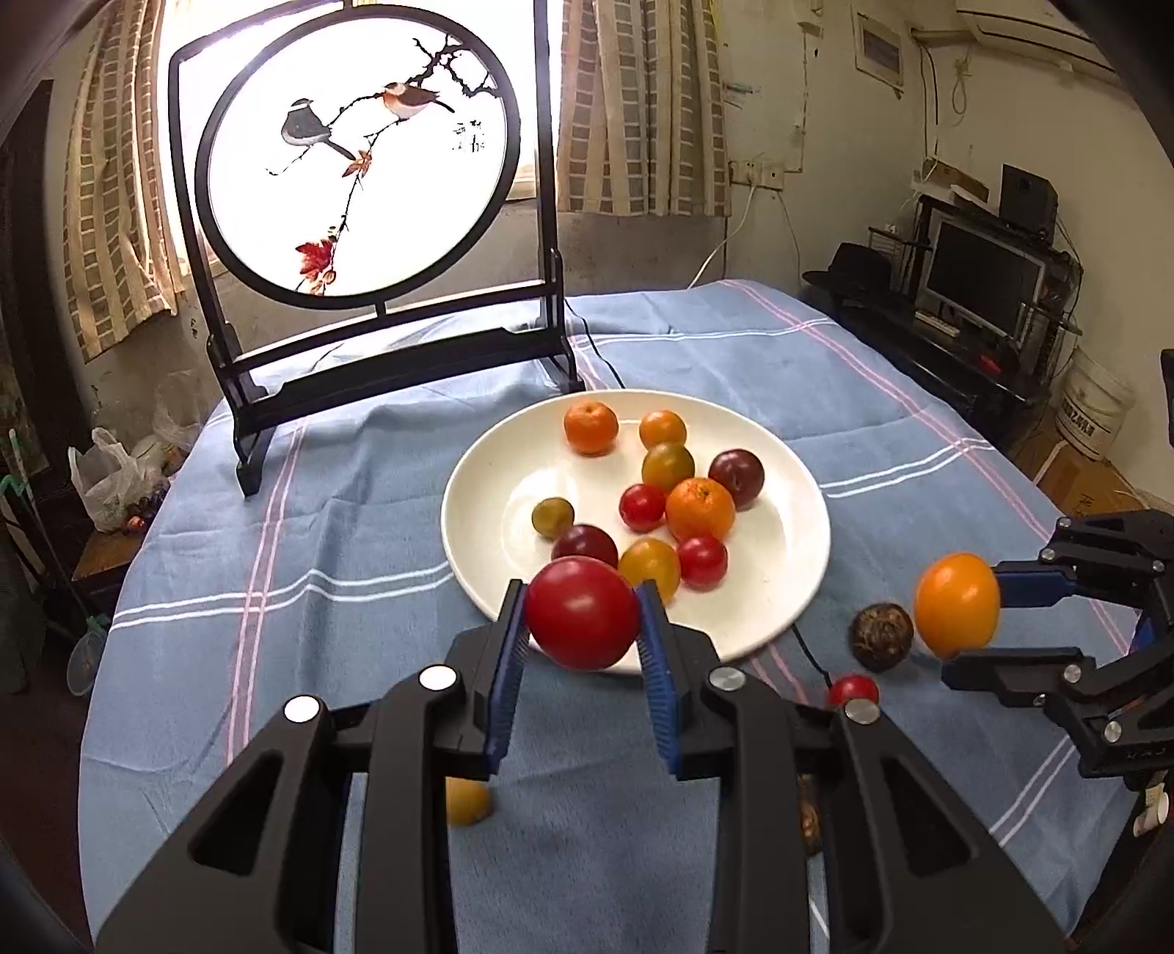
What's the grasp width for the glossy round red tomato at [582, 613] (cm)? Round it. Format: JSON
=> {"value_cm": 3}
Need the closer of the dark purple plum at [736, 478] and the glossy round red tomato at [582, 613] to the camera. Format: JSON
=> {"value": "glossy round red tomato"}
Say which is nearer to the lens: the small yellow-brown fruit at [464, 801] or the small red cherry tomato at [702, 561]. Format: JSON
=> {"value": "small yellow-brown fruit"}
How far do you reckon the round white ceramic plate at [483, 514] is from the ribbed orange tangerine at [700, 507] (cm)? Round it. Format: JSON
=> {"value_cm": 14}
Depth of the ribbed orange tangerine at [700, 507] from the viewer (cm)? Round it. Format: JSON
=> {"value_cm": 27}
